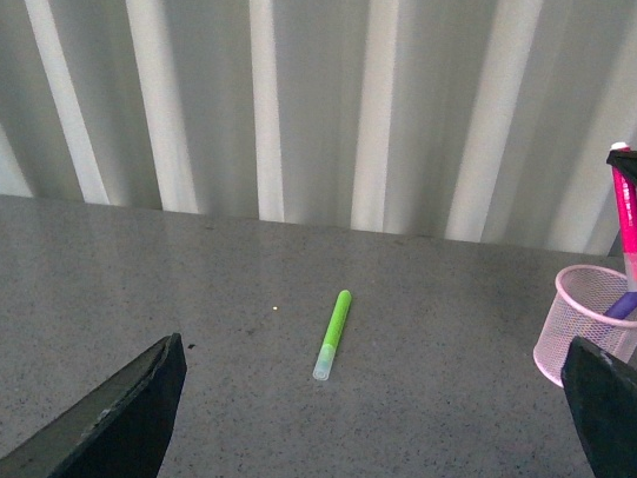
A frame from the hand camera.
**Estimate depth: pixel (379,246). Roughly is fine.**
68 cm

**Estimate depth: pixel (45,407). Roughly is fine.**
41 cm

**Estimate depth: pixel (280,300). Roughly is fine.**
56 cm

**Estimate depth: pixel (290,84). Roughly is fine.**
61 cm

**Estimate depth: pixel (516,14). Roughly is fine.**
53 cm

